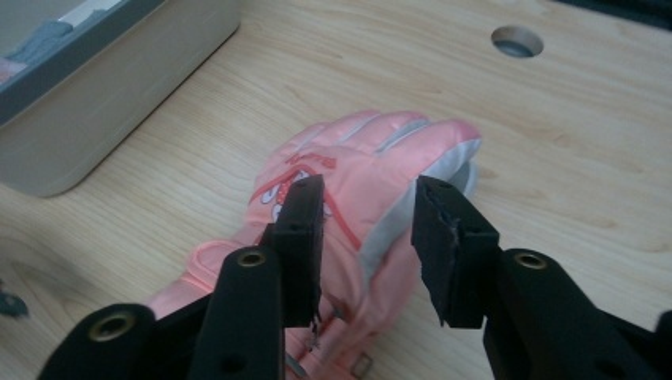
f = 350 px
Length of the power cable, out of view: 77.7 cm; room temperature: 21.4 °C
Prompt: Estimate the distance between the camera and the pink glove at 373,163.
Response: 159 mm

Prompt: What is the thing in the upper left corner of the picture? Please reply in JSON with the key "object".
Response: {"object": "bin"}

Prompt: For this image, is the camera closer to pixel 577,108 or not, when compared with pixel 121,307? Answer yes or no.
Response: No

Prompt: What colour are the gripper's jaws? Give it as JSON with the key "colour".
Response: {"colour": "black"}

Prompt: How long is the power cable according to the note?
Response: The power cable is 77.7 cm long.

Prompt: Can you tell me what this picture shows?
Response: A pink padded glove with white trim lies on a light wood-grain surface beneath the two black jaws of a gripper, with part of a bin at the upper left.

